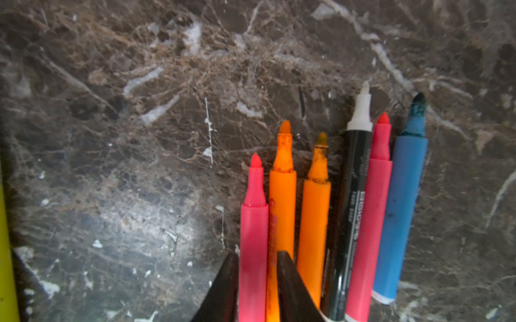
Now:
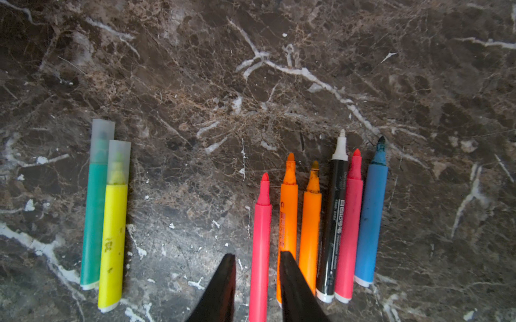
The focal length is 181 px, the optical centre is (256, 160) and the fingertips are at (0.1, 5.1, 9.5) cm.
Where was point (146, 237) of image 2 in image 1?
[55, 265]
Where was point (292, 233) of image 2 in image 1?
[288, 243]
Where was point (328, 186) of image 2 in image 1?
[340, 170]
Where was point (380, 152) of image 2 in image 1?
[417, 117]
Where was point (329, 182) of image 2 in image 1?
[342, 165]
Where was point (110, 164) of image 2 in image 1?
out of view
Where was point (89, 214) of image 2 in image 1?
out of view
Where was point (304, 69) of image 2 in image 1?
out of view
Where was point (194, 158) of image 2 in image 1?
[123, 133]
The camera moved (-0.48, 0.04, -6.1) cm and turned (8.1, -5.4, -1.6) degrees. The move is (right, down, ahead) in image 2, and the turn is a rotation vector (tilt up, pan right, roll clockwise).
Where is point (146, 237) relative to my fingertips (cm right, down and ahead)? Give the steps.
Same point in image 1: (55, 265)
Lens distortion: small
Corrected for the turn = (55, 265) rotated by (-8.1, 5.4, 1.6) degrees = (71, 284)
Shift in x = 71 - 146 = -75 px
Pixels from centre = 71 - 256 = -185 px
Depth = (focal length * move right - pixels from centre * move ahead) / shift = (181 * (-0.48) - (-185) * (-6.1)) / (-75) = (-86.88 - 1128.5) / (-75) = -1215.38 / (-75) = 16.2 cm
Right of the camera ~ -9.9 cm
Down from the camera ~ 6.5 cm
From the fingertips = (right, down, depth) - fingertips = (-9.9, 6.5, 16.2) - (0.1, 5.1, 9.5) = (-10.0, 1.4, 6.7) cm
If I closed now, would that point be between the fingertips? no
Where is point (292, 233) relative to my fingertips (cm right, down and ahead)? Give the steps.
Same point in image 1: (288, 243)
Lens distortion: small
Corrected for the turn = (288, 243) rotated by (-8.1, 5.4, 1.6) degrees = (306, 280)
Shift in y = 280 - 233 = 47 px
Pixels from centre = 280 - 160 = 120 px
Depth = (focal length * move down - pixels from centre * move ahead) / shift = (181 * 0.04 - 120 * (-6.1)) / 47 = (7.24 - (-732)) / 47 = 739.24 / 47 = 15.7 cm
Right of the camera ~ 3.1 cm
Down from the camera ~ 5.9 cm
From the fingertips = (right, down, depth) - fingertips = (3.1, 5.9, 15.7) - (0.1, 5.1, 9.5) = (3.0, 0.8, 6.2) cm
If I closed now, would that point be between the fingertips? no
